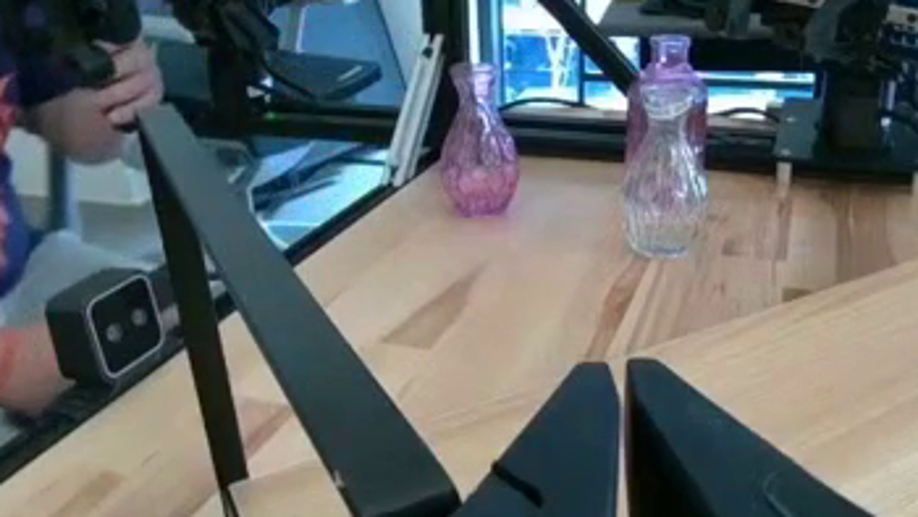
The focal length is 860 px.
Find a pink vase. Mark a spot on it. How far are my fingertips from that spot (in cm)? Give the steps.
Where the fingertips would meet: pixel (618, 397), depth: about 10.9 cm
Pink vase: pixel (481, 158), depth: about 63.7 cm
Ahead = object depth - fingertip depth = 63.7 - 10.9 = 52.8 cm
Right of the fingertips: about -5.1 cm
Down from the fingertips: about -8.7 cm
Straight-line distance = sqrt(ahead^2 + right^2 + down^2) = sqrt(52.8^2 + (-5.1)^2 + (-8.7)^2) = 53.8 cm
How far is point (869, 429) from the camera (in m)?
0.33
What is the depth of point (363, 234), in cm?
62.7
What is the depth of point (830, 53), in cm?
51.3
